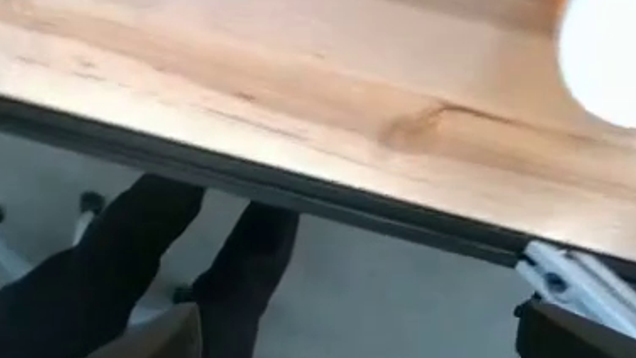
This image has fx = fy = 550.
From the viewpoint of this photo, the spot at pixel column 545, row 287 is 23.2 cm away.
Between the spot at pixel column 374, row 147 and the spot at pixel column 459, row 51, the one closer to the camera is the spot at pixel column 459, row 51.
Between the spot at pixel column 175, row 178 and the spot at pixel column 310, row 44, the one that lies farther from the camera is the spot at pixel column 175, row 178.
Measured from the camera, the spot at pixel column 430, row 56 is 20.3 cm away.
